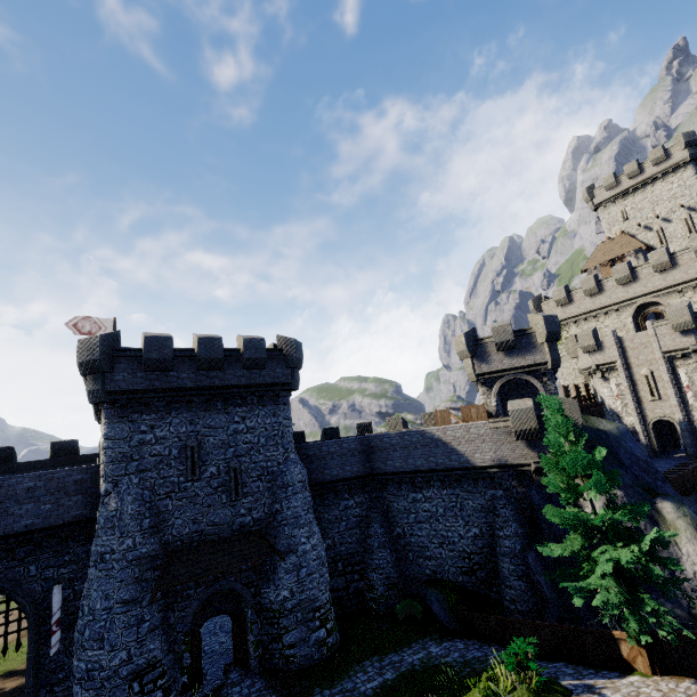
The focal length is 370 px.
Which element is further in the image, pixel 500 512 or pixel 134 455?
pixel 500 512

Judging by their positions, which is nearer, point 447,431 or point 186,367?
point 186,367

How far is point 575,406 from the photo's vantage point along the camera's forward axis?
22.0 meters

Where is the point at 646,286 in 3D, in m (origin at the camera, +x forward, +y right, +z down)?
(34.83, 28.01, -5.75)

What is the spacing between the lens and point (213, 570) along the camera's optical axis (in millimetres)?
17481

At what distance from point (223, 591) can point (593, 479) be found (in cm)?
1870

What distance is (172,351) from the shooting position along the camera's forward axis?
18877 mm

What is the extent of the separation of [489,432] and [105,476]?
20629 mm

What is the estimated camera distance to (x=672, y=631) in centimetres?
1251

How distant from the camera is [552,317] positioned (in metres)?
25.2

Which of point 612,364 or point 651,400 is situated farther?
point 612,364

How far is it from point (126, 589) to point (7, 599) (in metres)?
8.60

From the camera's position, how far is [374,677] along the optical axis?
16.8 m

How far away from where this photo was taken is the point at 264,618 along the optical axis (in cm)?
1891

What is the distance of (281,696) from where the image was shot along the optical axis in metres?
16.2

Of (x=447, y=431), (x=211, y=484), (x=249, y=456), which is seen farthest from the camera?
(x=447, y=431)

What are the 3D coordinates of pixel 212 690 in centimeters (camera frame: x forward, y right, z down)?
(1715, -642, 1616)

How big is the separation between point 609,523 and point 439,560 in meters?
11.6

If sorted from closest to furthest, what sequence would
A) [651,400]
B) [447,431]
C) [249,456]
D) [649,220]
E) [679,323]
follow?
1. [249,456]
2. [447,431]
3. [679,323]
4. [651,400]
5. [649,220]

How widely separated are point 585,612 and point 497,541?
470 centimetres

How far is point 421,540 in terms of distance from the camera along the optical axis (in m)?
23.7

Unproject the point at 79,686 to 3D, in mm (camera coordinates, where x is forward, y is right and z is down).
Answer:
(14516, -10817, 13568)

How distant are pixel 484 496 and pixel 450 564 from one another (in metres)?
4.77
